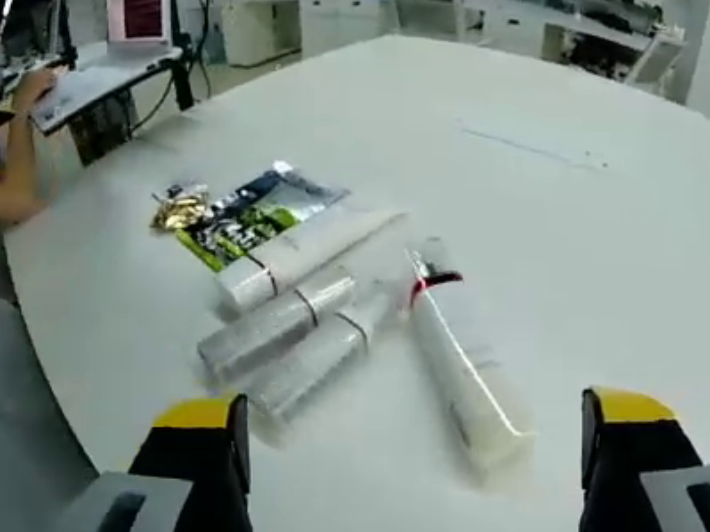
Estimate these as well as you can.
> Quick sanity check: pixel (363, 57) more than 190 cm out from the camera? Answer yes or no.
no
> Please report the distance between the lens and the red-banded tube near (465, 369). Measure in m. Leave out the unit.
0.200
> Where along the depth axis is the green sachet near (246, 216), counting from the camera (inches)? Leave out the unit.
14.9
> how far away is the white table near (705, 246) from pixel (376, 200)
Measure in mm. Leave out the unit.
395
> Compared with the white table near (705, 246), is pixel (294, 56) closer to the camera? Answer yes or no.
no
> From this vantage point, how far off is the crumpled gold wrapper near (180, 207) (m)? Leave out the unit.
0.397
